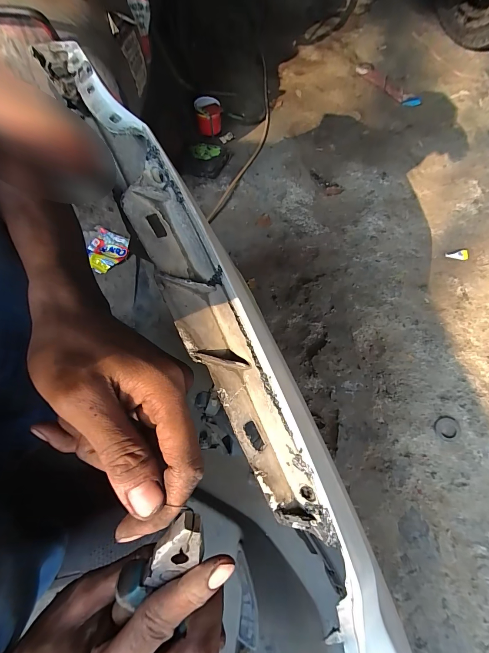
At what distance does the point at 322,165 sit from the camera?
89.7 centimetres

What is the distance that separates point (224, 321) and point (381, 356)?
55.6cm

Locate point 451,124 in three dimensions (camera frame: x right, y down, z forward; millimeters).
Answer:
(624, -609, 934)

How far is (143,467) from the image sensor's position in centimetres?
15.3

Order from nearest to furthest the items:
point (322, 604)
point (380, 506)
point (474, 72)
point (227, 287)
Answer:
point (227, 287) < point (322, 604) < point (380, 506) < point (474, 72)

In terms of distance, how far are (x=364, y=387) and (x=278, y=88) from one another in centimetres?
106.4

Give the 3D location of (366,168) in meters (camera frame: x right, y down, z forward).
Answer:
(0.347, -0.449, 0.879)

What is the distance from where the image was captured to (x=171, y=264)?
7.35 inches

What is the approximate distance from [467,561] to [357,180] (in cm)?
87.4

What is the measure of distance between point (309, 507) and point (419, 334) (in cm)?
60.3

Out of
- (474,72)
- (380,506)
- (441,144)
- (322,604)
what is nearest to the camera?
(322,604)

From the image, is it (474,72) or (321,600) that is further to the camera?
(474,72)

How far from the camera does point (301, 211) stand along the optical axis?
815mm

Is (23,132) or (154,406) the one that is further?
(23,132)

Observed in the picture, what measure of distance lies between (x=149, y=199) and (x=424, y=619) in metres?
0.669

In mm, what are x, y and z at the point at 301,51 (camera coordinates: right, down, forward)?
(205, -994, 1125)

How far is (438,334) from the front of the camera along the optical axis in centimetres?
65.5

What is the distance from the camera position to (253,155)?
2.981ft

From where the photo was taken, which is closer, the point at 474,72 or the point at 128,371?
the point at 128,371

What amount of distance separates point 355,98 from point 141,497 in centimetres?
126.6

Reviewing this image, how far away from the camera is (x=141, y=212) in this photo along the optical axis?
190 millimetres

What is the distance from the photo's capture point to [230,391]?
0.180m

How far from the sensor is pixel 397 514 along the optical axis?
1.666 feet
